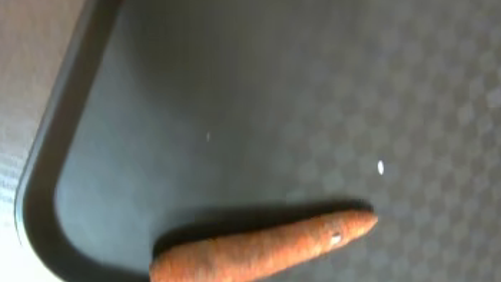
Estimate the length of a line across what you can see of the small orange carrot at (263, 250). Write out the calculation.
Actual size: about 2.4 cm
Edges: (259, 231), (270, 276)
Size in pixels = sqrt((270 - 259)^2 + (276 - 231)^2) = 46 px
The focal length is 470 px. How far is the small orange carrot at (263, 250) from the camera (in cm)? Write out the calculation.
Distance from the camera = focal length * actual size / size in pixels = 470 * 2.4 / 46 = 24.5 cm
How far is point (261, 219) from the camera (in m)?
0.26
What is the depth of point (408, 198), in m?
0.29
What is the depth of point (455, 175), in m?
0.30
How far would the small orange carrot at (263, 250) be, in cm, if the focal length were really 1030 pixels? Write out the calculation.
Distance from the camera = focal length * actual size / size in pixels = 1030 * 2.4 / 46 = 53.7 cm
